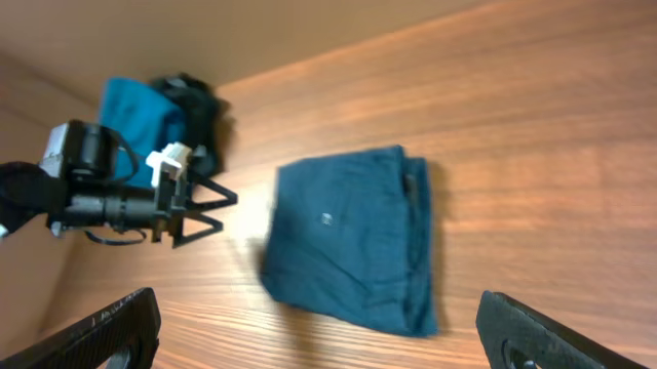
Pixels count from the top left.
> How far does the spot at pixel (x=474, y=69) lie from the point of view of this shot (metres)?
It's about 0.511 metres away.
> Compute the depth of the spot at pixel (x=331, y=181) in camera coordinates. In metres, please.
Around 0.500 metres.
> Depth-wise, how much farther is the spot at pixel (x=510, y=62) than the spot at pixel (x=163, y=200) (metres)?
Estimated 0.076 metres.
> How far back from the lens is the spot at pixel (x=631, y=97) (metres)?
The depth is 0.399 metres.
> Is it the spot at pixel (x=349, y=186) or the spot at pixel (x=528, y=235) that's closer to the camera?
The spot at pixel (x=528, y=235) is closer.
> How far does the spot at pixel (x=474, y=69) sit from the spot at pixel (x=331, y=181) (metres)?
0.283 metres or so.
